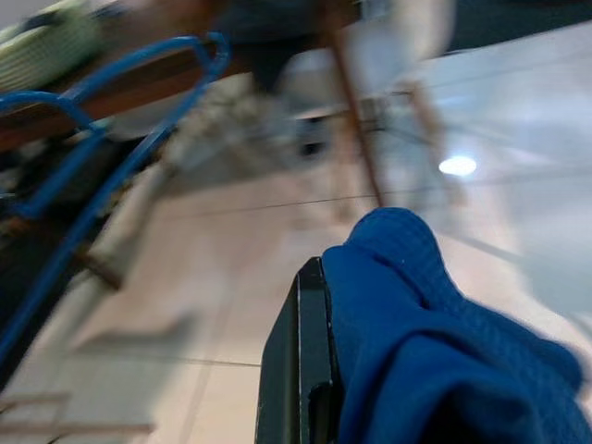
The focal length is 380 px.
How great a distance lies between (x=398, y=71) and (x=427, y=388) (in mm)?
897

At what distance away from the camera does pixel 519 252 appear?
0.876m

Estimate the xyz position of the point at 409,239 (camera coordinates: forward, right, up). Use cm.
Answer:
(10.0, 3.1, -0.6)

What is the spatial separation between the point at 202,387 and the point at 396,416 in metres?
1.009

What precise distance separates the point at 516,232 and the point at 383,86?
1.563ft

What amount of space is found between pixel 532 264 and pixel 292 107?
2.183 ft

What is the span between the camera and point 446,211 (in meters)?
1.016

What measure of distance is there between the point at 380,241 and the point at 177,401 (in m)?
1.032

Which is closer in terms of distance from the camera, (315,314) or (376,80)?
(315,314)

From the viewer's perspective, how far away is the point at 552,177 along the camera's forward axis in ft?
3.130

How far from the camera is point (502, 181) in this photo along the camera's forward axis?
1003 millimetres

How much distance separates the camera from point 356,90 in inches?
28.19

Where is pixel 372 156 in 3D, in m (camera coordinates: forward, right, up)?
(0.823, 0.170, 0.132)

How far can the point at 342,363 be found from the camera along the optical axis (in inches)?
2.72

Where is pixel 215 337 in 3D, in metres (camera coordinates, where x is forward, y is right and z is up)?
(1.039, -0.218, -0.331)

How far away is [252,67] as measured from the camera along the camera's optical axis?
612 mm

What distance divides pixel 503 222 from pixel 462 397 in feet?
3.255

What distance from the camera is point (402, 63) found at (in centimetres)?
86.9

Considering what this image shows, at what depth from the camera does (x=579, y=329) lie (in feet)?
2.463

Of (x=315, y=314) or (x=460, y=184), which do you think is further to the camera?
(x=460, y=184)

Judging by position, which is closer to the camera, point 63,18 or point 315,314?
point 315,314

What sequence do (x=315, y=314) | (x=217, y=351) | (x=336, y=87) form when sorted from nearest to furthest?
(x=315, y=314), (x=336, y=87), (x=217, y=351)

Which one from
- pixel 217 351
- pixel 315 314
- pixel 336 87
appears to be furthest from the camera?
pixel 217 351
